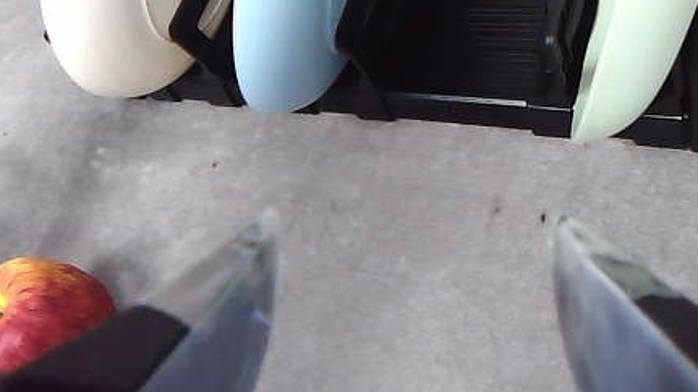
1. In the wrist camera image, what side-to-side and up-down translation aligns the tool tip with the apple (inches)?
Left: 7.9 inches and down: 6.6 inches.
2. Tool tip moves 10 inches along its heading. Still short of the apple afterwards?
No.
